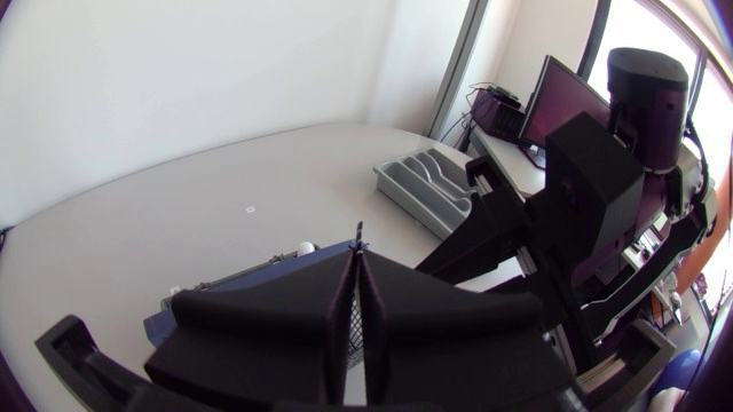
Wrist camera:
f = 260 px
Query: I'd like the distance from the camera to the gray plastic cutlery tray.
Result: Around 62.8 cm.
